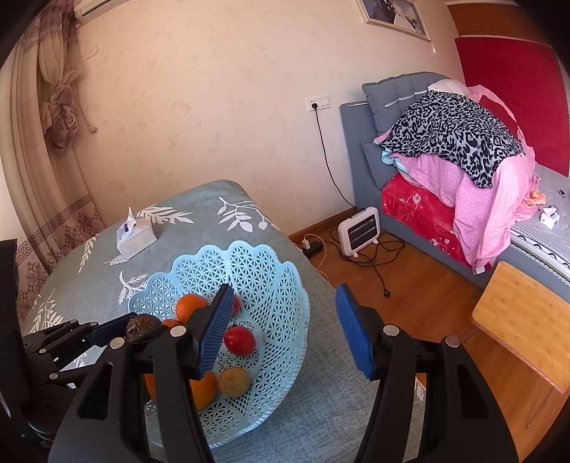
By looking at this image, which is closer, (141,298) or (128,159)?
(141,298)

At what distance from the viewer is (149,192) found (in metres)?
1.094

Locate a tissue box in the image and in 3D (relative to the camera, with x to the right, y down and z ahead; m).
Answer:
(137, 237), at (-0.318, 0.008, 0.407)

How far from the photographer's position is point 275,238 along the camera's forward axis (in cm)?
33.1

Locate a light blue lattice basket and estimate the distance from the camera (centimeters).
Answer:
[271, 285], 21.1 centimeters

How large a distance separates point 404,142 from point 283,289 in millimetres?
1298

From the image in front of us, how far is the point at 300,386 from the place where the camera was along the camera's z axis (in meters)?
0.141

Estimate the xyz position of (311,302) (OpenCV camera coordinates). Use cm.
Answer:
(3.1, 7.1, 21.9)

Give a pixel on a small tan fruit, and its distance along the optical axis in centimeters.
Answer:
(234, 382), 13.9 centimeters

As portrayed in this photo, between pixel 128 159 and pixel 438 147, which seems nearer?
pixel 438 147

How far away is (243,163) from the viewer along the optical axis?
1249 mm

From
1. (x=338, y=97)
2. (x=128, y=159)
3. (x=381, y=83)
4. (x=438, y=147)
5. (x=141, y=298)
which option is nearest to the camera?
(x=141, y=298)

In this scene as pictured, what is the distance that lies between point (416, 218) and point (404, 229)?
0.551 feet

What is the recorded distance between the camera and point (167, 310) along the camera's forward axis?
0.748 feet

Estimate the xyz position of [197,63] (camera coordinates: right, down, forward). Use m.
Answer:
(-0.480, -0.964, 0.891)

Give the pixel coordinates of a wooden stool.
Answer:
(524, 317)

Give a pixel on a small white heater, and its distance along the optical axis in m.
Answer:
(358,232), 1.288 m

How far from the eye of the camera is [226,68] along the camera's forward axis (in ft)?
3.179

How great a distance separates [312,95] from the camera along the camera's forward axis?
1214 mm

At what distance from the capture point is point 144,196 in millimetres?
1088

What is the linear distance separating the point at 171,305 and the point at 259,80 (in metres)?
1.299

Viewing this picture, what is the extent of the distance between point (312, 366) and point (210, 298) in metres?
0.144
